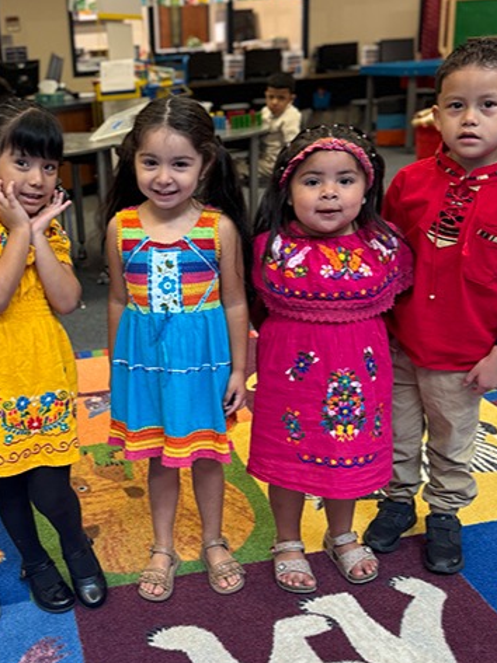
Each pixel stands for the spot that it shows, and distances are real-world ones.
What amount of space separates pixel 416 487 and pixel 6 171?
0.99 meters

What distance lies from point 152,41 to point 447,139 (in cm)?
648

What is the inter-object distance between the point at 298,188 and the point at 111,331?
1.35ft

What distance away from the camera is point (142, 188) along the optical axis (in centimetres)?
123

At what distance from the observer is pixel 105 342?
2.75 meters

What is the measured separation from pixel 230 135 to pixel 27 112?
8.51 ft

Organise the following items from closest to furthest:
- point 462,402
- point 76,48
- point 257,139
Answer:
point 462,402 → point 257,139 → point 76,48

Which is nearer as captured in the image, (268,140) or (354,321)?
(354,321)

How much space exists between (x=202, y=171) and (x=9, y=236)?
0.32 meters

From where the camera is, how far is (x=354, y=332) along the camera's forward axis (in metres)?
1.27

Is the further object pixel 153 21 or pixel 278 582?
pixel 153 21

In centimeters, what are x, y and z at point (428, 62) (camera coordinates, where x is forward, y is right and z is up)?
(638, 148, 222)

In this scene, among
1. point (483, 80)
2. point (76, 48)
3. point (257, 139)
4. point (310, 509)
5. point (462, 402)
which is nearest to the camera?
point (483, 80)

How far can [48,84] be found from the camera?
16.4ft

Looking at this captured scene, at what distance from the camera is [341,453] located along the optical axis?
1305 millimetres

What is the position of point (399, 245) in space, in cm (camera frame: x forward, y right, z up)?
(131, 26, 14)

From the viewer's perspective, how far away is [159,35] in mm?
7163

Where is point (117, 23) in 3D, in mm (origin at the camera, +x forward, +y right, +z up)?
(3702, -628, 1477)

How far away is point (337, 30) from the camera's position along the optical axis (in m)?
7.57

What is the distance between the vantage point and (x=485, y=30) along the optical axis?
5376 millimetres

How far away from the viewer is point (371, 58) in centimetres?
748

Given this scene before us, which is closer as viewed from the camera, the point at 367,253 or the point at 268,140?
the point at 367,253

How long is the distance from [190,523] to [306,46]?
6.70 metres
